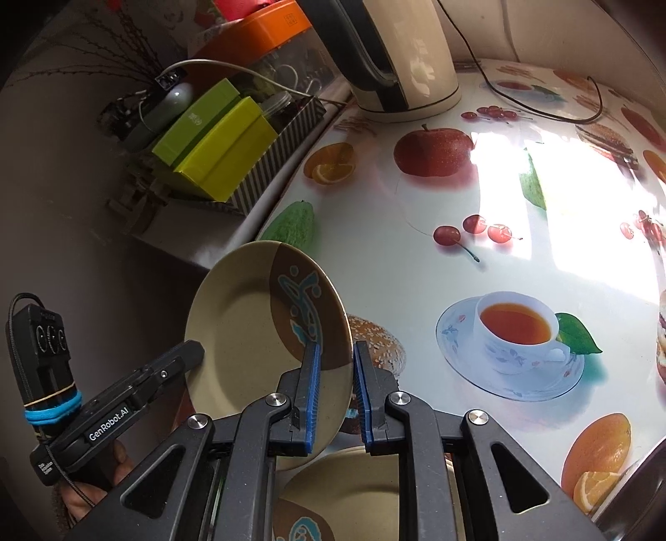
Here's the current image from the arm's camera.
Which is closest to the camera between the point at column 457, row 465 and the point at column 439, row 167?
point at column 457, row 465
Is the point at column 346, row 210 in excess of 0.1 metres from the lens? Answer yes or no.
yes
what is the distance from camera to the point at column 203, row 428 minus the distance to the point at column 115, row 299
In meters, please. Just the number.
-0.605
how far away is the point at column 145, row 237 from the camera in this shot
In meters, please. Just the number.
0.574
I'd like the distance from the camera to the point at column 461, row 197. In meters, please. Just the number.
0.183
